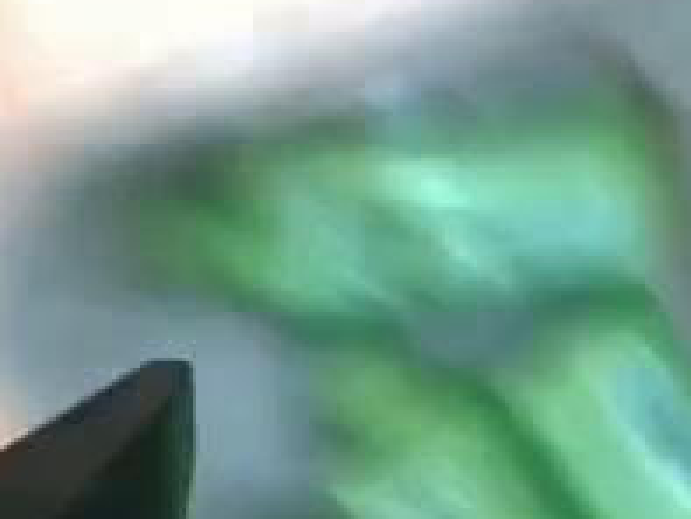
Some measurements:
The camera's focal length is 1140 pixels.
Query: What distance is the surface at column 482, row 317 from the camera at?
Result: around 8.6 inches
Query: What distance is there between the surface at column 380, row 369 and the surface at column 75, row 362?
Result: around 2.4 inches
Query: The surface at column 156, row 468 vs the surface at column 475, row 26, which is nearer the lens?
Result: the surface at column 156, row 468
Query: How far from the camera would you say the surface at column 75, row 362 is?
Result: around 9.0 inches
Query: How far off is the surface at column 236, row 454 from whoever took this picture?
Result: around 9.2 inches
Query: Need depth of the surface at column 380, row 369 from the camera.
Result: around 8.5 inches
Query: What is the depth value of the surface at column 145, row 15?
Result: around 8.9 inches
Query: Find the real distance, not the image one, between the surface at column 475, row 26 and the surface at column 482, row 317.
Result: around 2.4 inches
